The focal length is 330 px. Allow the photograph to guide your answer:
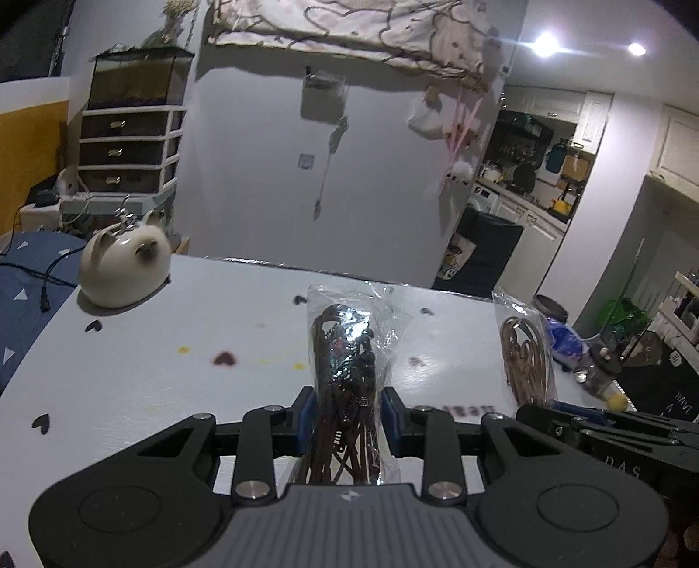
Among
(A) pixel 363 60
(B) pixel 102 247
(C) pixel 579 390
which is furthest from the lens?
(A) pixel 363 60

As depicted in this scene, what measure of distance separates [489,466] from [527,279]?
8.109ft

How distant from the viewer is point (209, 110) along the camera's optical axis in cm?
89.1

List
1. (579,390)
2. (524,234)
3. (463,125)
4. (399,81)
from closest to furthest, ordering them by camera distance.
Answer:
(579,390)
(399,81)
(463,125)
(524,234)

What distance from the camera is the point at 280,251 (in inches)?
49.06

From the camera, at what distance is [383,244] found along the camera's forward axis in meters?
1.301

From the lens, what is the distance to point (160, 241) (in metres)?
0.462

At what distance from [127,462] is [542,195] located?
129.30 inches

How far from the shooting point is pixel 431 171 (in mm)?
1138

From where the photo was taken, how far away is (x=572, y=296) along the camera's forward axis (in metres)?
1.710

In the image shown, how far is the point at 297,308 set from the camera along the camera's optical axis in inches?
21.52

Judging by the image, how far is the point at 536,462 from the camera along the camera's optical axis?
0.063 meters

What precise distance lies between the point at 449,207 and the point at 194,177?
1009mm

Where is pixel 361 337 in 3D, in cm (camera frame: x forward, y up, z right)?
(17.1, -1.1, 0.7)

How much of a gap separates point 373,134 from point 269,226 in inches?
20.48

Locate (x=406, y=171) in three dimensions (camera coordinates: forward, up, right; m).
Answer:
(1.133, 0.545, 0.222)

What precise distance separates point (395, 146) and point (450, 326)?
30.83 inches

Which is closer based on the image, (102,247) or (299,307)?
(102,247)

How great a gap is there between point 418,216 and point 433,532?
131.0 cm

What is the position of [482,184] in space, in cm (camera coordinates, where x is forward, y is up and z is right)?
(273.8, 125.3, 127.2)

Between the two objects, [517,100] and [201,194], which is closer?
[201,194]

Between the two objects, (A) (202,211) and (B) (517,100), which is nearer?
(A) (202,211)

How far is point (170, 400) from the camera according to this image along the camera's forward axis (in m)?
0.331
